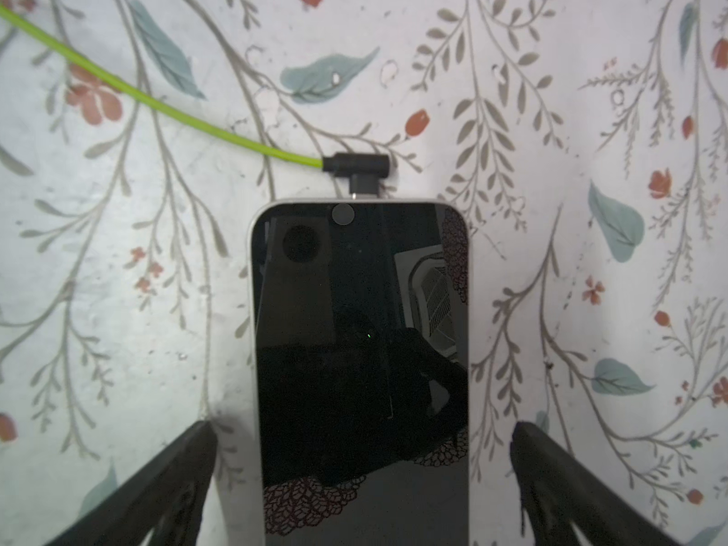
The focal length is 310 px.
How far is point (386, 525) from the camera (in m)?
0.11
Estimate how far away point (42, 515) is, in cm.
9.3
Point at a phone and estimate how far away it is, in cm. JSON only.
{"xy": [361, 268], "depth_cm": 10.1}
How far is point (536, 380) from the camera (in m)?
0.12
